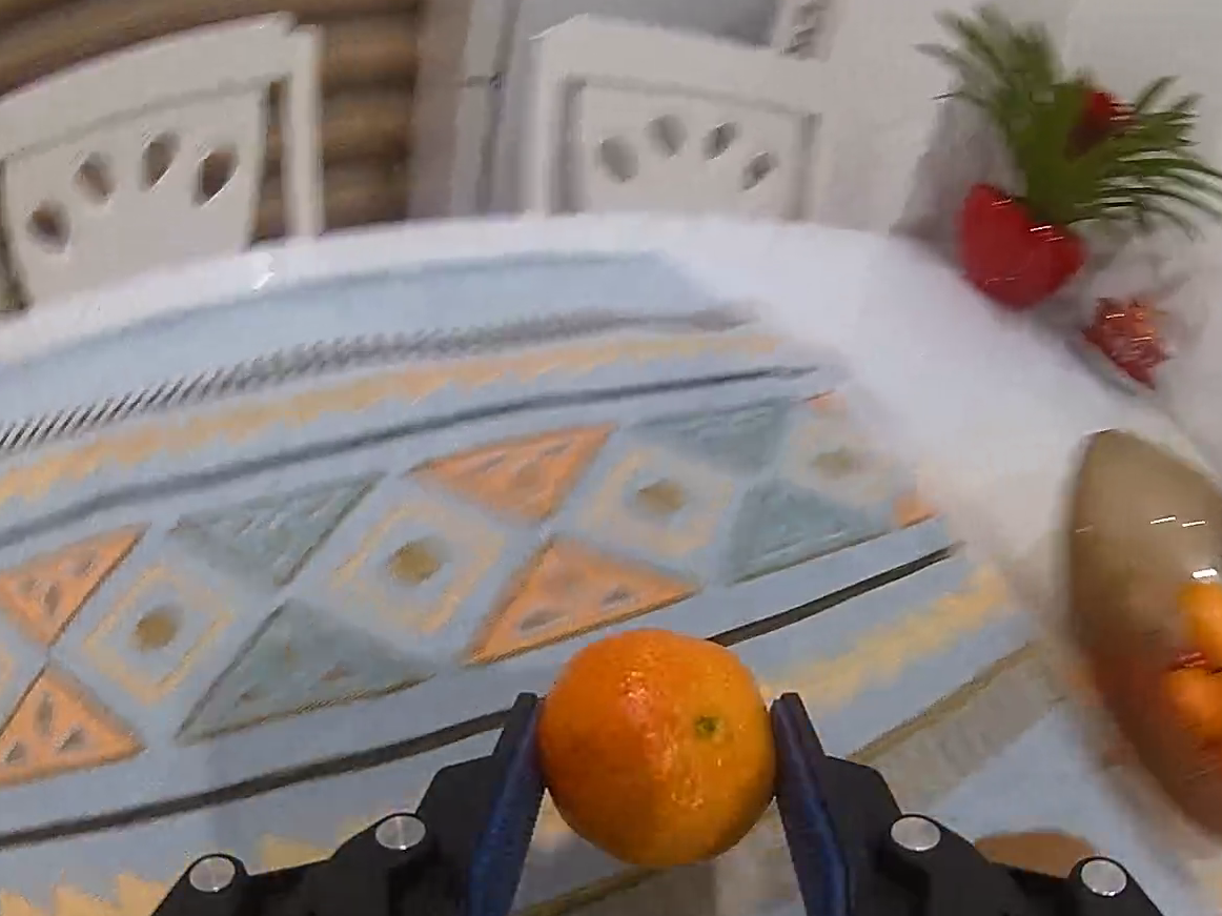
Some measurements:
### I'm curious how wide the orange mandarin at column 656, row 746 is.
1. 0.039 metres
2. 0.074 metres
1

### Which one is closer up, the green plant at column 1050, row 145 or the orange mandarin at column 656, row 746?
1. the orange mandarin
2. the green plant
1

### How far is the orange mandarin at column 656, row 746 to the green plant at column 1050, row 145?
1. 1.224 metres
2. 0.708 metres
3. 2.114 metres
2

